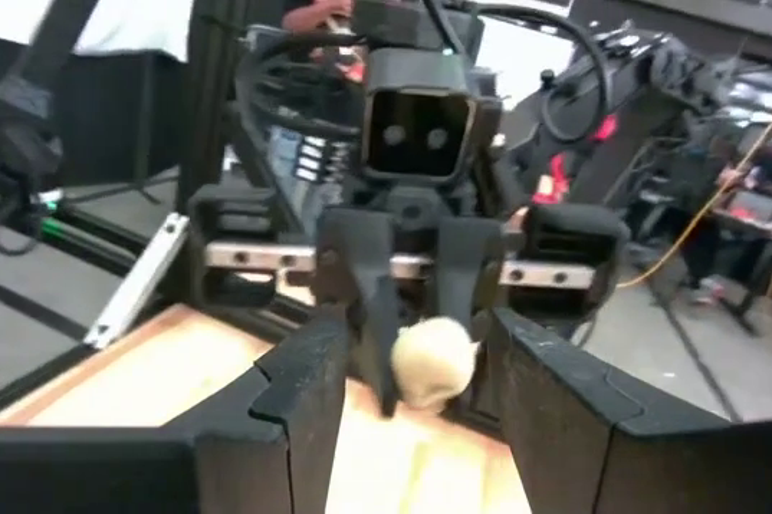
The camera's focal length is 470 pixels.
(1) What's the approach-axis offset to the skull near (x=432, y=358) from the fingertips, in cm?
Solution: 1.2 centimetres
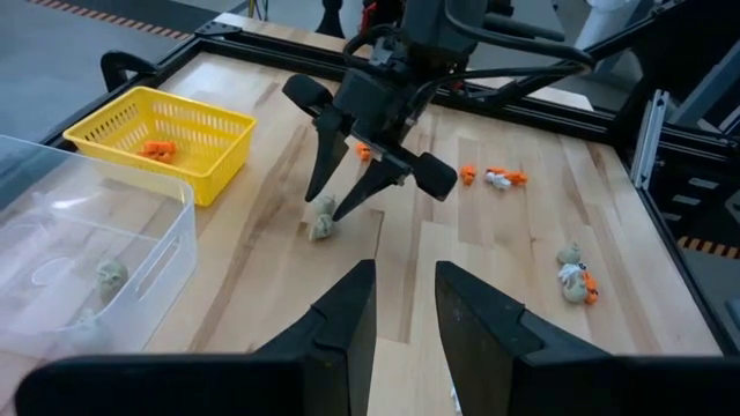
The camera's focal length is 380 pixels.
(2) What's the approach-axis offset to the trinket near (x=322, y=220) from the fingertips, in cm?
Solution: 26.7 centimetres
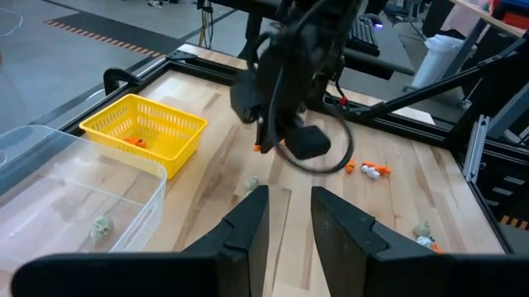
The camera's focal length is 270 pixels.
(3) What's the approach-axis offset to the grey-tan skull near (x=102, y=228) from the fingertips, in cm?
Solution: 16.1 centimetres
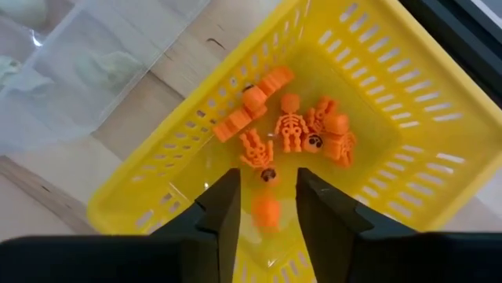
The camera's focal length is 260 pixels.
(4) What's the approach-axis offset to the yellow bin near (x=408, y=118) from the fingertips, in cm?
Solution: 4.6 centimetres
